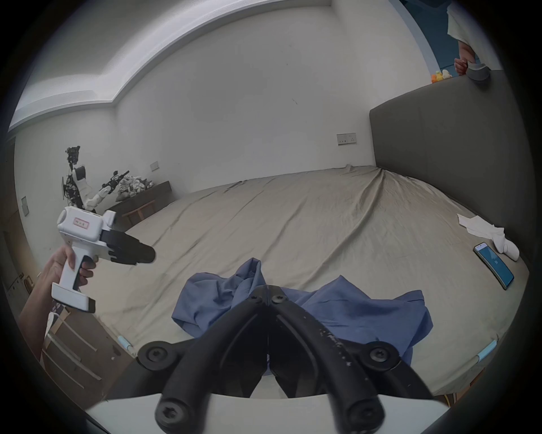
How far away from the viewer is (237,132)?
1339 mm

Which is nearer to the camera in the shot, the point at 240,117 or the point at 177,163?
the point at 240,117

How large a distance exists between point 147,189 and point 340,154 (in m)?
2.083

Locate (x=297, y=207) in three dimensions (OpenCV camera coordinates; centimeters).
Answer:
(11.0, -4.2, 64.8)

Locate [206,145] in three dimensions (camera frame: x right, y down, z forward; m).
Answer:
(-0.660, -0.736, 1.436)

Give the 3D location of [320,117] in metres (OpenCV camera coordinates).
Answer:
(0.421, -0.856, 1.162)

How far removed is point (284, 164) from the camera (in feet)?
4.607

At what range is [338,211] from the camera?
532mm

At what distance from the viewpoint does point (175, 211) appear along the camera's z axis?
3.504ft

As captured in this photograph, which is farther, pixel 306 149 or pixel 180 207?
pixel 306 149

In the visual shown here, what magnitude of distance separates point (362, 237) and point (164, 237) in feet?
2.628

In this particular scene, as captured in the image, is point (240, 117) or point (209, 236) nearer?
point (209, 236)

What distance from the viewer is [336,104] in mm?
1078

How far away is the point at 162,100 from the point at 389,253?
2325 mm

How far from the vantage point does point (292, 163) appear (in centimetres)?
138.4

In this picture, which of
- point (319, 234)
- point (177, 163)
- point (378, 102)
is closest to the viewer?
point (319, 234)

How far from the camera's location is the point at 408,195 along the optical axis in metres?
0.514

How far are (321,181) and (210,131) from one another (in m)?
1.179

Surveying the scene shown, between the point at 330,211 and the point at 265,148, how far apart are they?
105.2 centimetres

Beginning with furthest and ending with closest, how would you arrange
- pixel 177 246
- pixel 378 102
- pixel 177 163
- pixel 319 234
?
pixel 177 163 → pixel 378 102 → pixel 177 246 → pixel 319 234

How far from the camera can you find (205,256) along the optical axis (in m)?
0.445

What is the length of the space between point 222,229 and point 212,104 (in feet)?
4.478

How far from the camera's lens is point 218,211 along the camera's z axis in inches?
32.22
